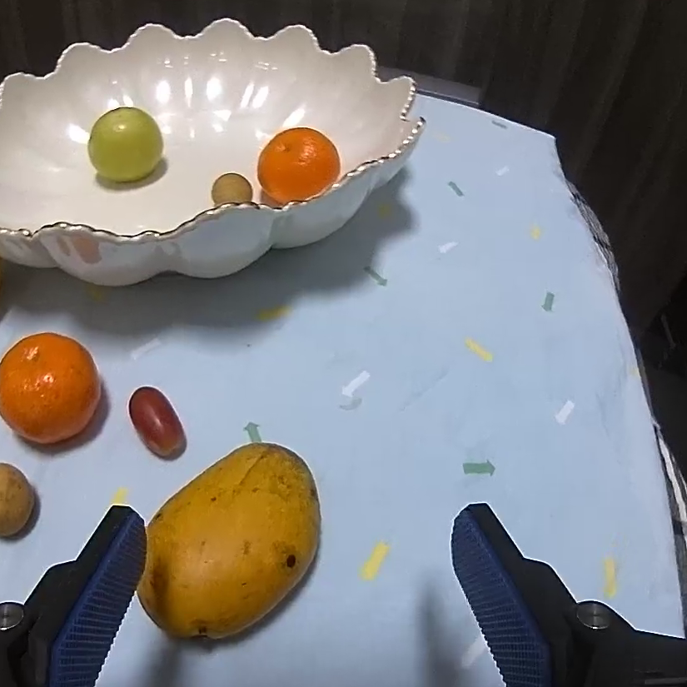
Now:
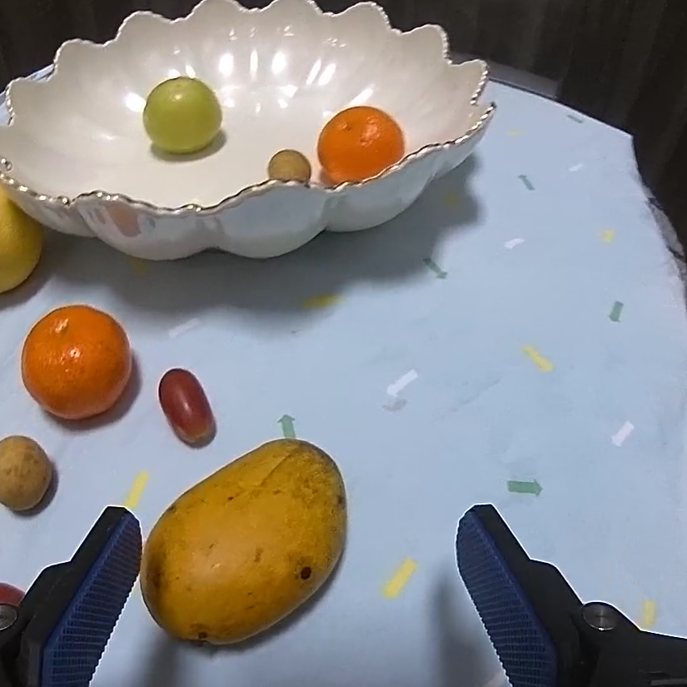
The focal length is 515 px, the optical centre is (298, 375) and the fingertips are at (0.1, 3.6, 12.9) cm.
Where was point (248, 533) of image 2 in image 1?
[235, 529]
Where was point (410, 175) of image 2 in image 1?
[350, 191]
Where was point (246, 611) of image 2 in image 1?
[243, 601]
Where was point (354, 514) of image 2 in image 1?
[325, 506]
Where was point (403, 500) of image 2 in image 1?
[370, 490]
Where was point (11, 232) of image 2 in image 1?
out of view
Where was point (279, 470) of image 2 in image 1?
[255, 470]
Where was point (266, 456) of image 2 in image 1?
[240, 459]
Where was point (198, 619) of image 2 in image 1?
[197, 615]
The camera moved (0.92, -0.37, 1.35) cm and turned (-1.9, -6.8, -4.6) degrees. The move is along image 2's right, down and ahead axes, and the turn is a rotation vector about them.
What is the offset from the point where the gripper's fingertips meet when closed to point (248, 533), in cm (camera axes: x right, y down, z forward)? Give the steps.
In image 1: (235, 529)
Lens distortion: small
Without the rotation = (235, 529) rotated by (1.9, 6.8, 4.6) degrees = (285, 506)
Disparity in x = 285 - 248 = 37 px
Pixels from centre = 285 - 298 = -13 px
Depth = (focal length * move right - pixels from centre * move ahead) / disparity = (515 * 0.92 - (-13) * 1.35) / 37 = (473.8 - (-17.55)) / 37 = 491.35 / 37 = 13.3 cm
Right of the camera ~ -1.4 cm
Down from the camera ~ 4.2 cm
Offset = (right, down, depth) - fingertips = (-1.4, 4.2, 13.3) - (0.1, 3.6, 12.9) = (-1.5, 0.6, 0.4) cm
Between the fingers? yes
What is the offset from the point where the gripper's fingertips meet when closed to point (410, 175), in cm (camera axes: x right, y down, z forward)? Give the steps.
In image 1: (350, 191)
Lens distortion: too large to triangulate
Depth ~ 18.6 cm
Right of the camera ~ 4.3 cm
Down from the camera ~ -7.8 cm
Offset = (right, down, depth) - fingertips = (4.3, -7.8, 18.6) - (0.1, 3.6, 12.9) = (4.2, -11.4, 5.7) cm
Between the fingers? no
